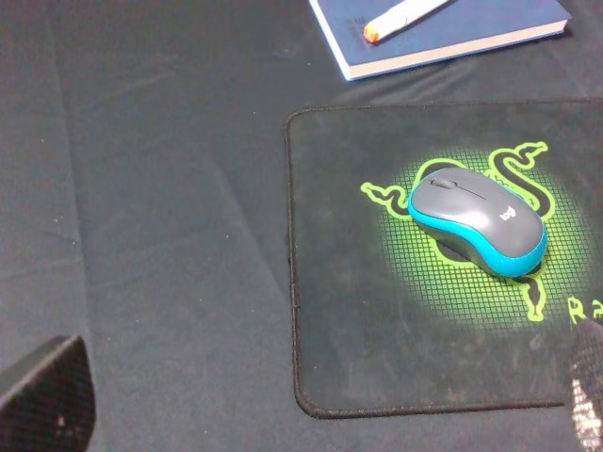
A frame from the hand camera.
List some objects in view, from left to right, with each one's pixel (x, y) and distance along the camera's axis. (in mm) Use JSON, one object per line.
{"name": "black green mouse pad", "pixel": [387, 319], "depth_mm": 368}
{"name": "blue book", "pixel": [459, 28], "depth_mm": 498}
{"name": "gray and teal computer mouse", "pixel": [466, 211], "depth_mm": 368}

